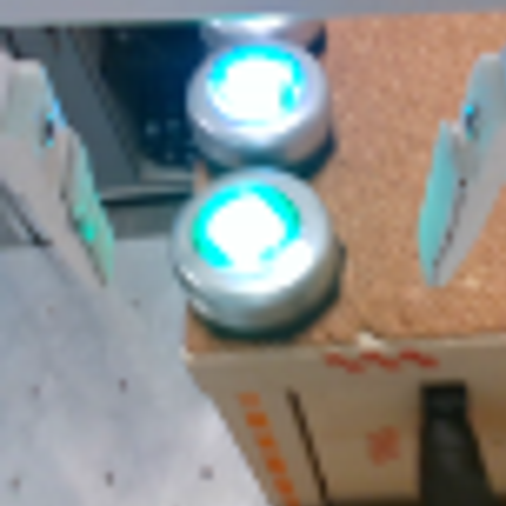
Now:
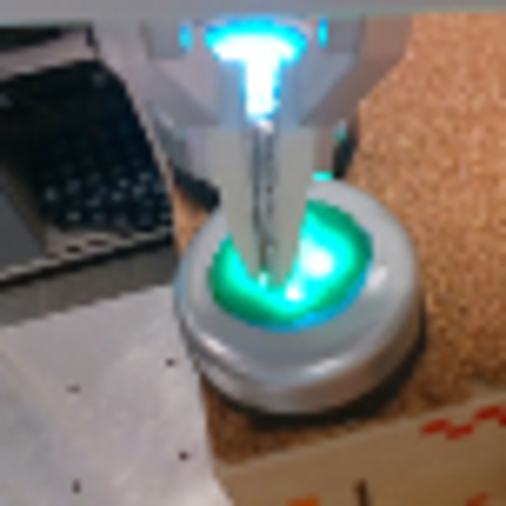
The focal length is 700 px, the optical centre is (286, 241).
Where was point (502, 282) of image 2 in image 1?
[403, 270]
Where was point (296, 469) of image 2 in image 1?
[238, 369]
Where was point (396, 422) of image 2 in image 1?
[303, 349]
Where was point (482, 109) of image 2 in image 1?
[433, 140]
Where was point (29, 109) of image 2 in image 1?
[141, 49]
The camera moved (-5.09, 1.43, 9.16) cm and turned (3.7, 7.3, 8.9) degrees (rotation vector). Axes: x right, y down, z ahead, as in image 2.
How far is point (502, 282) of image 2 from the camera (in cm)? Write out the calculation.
In image 1: (403, 270)
Lens distortion: small
Corrected for the turn = (403, 270) rotated by (-3.7, -7.3, -8.9) degrees = (320, 303)
Shift in x = 320 - 502 = -182 px
Pixels from centre = 320 - 286 = 34 px
Depth = (focal length * move right - pixels from centre * move ahead) / shift = (700 * (-5.09) - 34 * 9.16) / (-182) = (-3563 - 311.44) / (-182) = -3874.44 / (-182) = 21.3 cm
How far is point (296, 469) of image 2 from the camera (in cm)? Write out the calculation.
In image 1: (238, 369)
Lens distortion: small
Corrected for the turn = (238, 369) rotated by (-3.7, -7.3, -8.9) degrees = (171, 432)
Shift in x = 171 - 296 = -125 px
Pixels from centre = 171 - 286 = -115 px
Depth = (focal length * move right - pixels from centre * move ahead) / shift = (700 * (-5.09) - (-115) * 9.16) / (-125) = (-3563 - (-1053.4)) / (-125) = -2509.6 / (-125) = 20.1 cm
